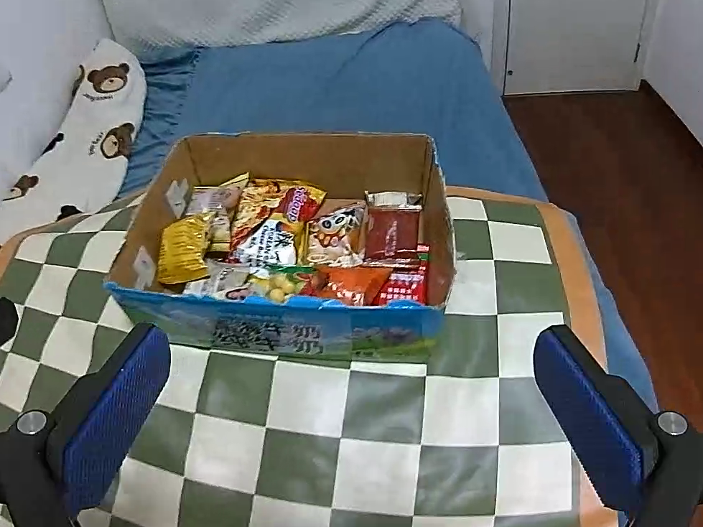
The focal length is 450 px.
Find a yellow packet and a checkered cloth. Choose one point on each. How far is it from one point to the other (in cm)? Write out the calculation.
Yellow packet: pixel (183, 239), depth: about 47.7 cm
Checkered cloth: pixel (283, 502), depth: about 35.7 cm
Gap across the image: about 27.9 cm
Depth gap = 47.7 - 35.7 = 12.0 cm
Total distance = sqrt(gap across the image^2 + depth gap^2) = sqrt(27.9^2 + 12.0^2) = 30.4 cm
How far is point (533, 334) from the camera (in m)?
0.441
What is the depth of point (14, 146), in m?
1.102
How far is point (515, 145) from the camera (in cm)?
113.7
